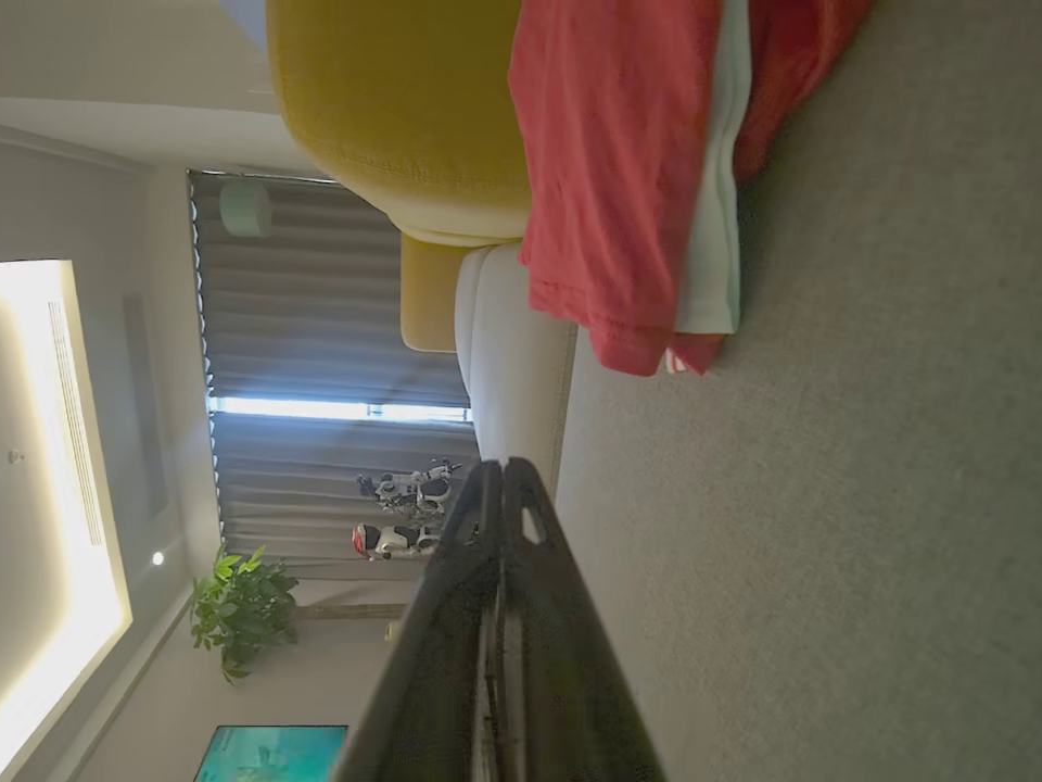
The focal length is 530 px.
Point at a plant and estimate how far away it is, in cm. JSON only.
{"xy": [243, 601], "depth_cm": 339.9}
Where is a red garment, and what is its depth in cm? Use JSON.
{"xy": [610, 74], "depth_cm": 17.2}
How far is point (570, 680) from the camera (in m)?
0.061
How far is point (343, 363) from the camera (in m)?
3.876
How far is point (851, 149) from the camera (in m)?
0.148
